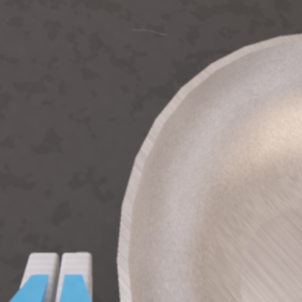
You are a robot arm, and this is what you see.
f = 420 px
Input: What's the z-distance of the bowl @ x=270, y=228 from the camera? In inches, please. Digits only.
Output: 6.9
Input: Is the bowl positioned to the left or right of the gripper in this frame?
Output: right
